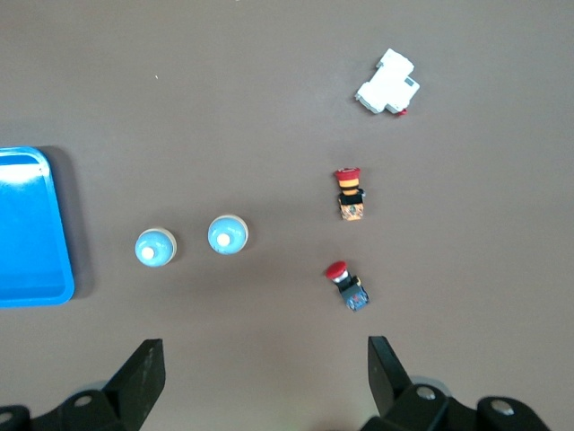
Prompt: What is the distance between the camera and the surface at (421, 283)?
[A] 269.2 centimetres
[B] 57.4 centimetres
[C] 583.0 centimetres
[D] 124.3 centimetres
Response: B

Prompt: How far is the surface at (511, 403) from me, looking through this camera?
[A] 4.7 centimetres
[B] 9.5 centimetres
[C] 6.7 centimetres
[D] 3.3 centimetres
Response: B

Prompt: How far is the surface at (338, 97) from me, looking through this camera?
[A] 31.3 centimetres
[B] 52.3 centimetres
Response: B

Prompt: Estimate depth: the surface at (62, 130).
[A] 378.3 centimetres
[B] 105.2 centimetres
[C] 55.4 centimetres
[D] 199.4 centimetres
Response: C

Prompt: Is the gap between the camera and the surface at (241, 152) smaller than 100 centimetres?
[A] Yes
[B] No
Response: A

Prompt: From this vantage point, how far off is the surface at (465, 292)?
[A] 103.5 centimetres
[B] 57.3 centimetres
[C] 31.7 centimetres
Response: B

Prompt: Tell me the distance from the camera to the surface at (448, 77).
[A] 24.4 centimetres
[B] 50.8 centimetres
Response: B

